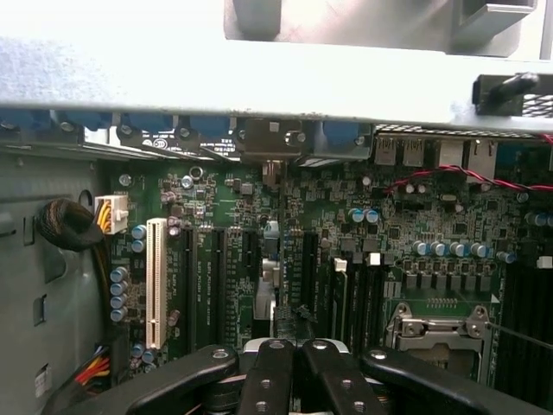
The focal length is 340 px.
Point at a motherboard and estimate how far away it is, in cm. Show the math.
Position in the image: (389, 255)
Endpoints: (112, 251), (511, 262)
Apparent size = √((511 - 112)² + (262 - 251)²) = 399 px
True size ≈ 27.3 cm
Depth = focal length × true size / apparent size = 340 × 27.3 / 399 = 23.3 cm
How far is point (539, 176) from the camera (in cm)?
23.0
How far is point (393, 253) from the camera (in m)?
0.232
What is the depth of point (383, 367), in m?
0.097
